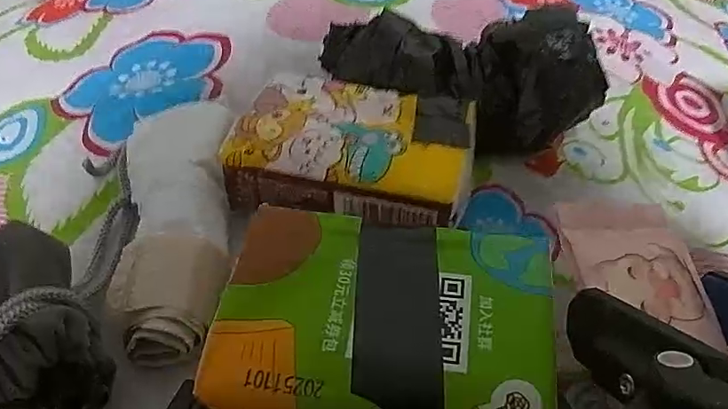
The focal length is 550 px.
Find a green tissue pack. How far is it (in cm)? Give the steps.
Pixel: (381, 329)
Opposite edges: (216, 317), (554, 357)
Span in pixels = √((554 - 216)² + (357 - 317)²) = 340 px
Physical span ≈ 6.9 cm
Distance from the camera = focal length × physical span / span in pixels = 550 × 6.9 / 340 = 11.2 cm
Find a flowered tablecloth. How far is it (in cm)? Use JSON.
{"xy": [148, 1], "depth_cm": 28.1}
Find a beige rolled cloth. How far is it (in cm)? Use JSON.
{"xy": [177, 232], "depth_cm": 14.8}
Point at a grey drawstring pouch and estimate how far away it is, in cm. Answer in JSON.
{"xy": [9, 347], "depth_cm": 10.2}
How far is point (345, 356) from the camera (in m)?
0.104
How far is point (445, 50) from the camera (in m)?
0.191
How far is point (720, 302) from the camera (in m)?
0.128
